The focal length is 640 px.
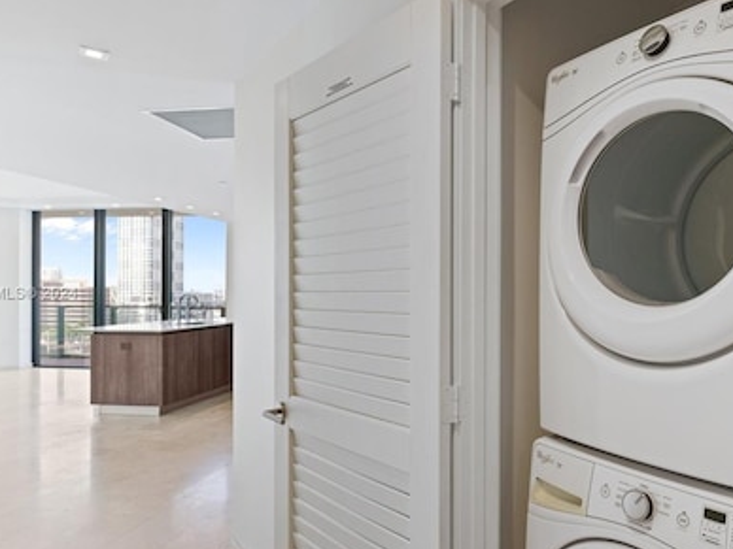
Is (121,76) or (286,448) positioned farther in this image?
(121,76)

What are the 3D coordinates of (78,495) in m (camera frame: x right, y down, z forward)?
(-1.73, 1.35, 4.07)

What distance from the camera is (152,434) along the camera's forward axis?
19.0ft

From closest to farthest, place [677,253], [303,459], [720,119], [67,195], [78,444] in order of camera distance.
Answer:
[720,119], [677,253], [303,459], [78,444], [67,195]

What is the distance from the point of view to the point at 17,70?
3.32 m

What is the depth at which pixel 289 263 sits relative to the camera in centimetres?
206

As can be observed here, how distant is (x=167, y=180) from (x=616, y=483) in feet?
20.0

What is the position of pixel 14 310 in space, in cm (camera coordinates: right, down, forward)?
(-529, 56, 1037)

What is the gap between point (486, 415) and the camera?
4.94ft

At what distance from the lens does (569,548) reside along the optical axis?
1.22 meters

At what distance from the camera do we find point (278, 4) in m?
2.44

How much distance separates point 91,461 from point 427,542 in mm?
4116

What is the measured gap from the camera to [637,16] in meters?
1.96

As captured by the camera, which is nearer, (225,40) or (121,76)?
(225,40)

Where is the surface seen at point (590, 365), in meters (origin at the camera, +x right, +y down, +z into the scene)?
(0.46, 0.19, 1.25)

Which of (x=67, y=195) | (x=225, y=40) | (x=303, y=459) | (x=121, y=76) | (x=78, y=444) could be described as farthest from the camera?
(x=67, y=195)

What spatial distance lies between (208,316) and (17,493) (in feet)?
21.9

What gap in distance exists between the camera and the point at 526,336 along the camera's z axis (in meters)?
1.60

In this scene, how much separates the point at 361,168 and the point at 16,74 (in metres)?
2.47

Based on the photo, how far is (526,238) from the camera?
1609 millimetres

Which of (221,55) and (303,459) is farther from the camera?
(221,55)

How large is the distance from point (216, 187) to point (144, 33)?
14.1ft

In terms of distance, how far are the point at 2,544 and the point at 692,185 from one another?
3526 mm
